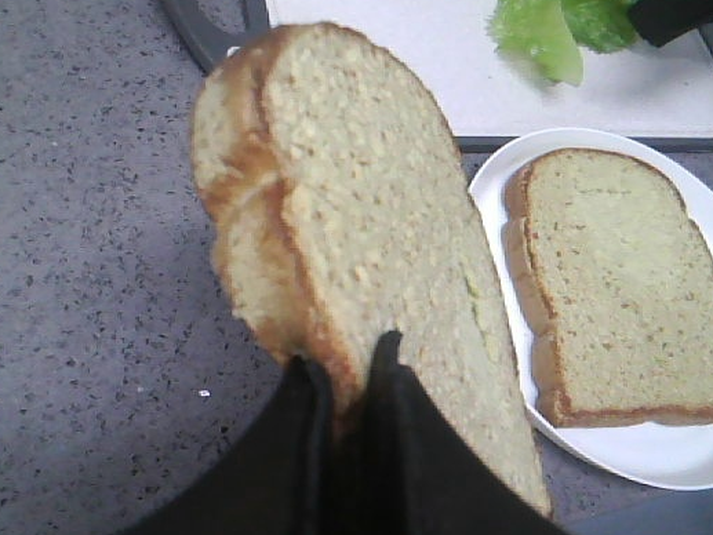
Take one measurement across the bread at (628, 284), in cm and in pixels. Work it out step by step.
True span ≈ 14.1 cm
Endpoints: (600, 150), (657, 421)
Span in pixels = sqrt((657 - 600)^2 + (421 - 150)^2) = 277 px
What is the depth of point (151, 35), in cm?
32.8
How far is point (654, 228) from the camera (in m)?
0.344
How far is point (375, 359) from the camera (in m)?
0.117
